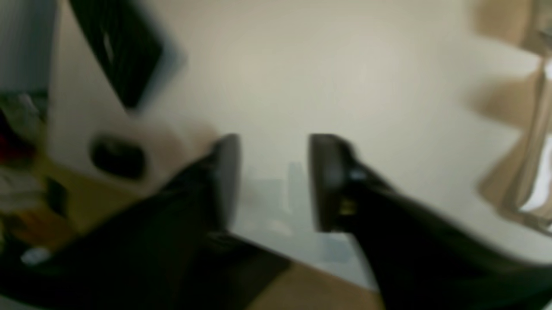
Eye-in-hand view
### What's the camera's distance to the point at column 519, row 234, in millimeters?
164 millimeters

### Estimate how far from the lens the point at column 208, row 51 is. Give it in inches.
10.7 inches

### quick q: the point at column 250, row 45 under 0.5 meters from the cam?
yes

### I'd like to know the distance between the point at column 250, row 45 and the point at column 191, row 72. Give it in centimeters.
8.0 centimeters

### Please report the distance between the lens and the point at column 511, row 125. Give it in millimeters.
159 millimeters

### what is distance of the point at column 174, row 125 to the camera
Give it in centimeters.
29.5 centimeters

